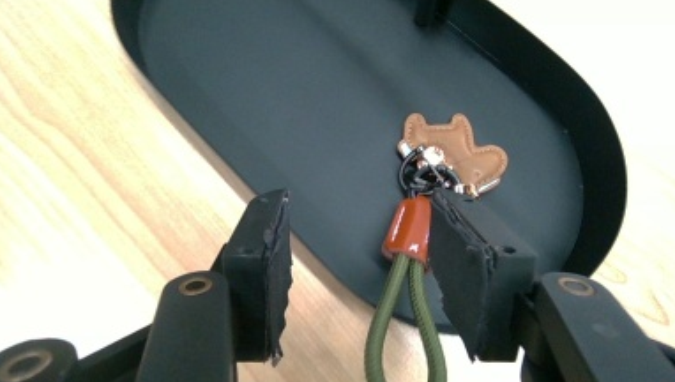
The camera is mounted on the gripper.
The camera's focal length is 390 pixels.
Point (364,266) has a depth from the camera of 7.7 in.
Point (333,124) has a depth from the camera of 8.5 in.
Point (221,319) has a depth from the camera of 2.4 in.
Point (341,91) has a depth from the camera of 8.7 in.
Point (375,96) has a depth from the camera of 8.6 in.
